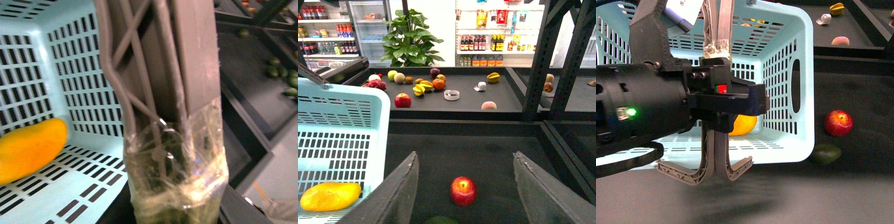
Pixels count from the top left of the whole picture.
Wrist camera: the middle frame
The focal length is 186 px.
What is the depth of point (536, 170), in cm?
7.9
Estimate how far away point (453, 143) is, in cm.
79.4
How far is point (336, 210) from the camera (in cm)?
40.2
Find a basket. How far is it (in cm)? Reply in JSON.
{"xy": [340, 135], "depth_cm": 50.2}
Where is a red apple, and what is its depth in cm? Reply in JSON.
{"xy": [463, 190], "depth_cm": 52.8}
